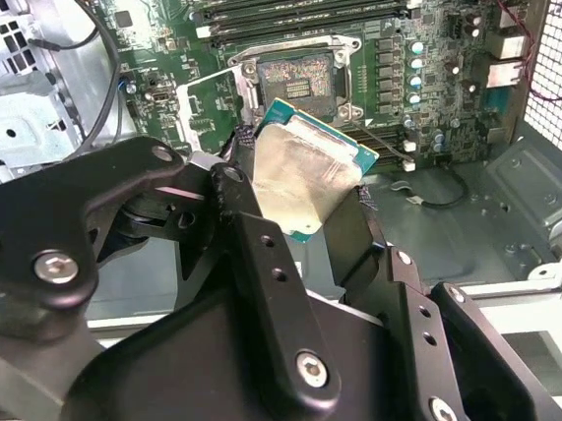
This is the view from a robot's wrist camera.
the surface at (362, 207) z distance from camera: 14.1 centimeters
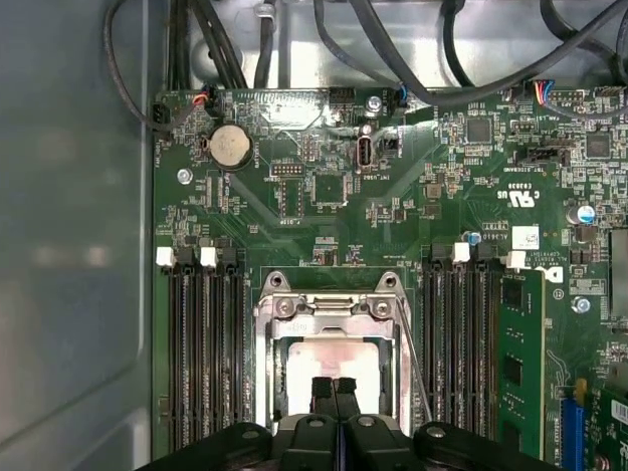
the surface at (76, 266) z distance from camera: 14.3 centimeters
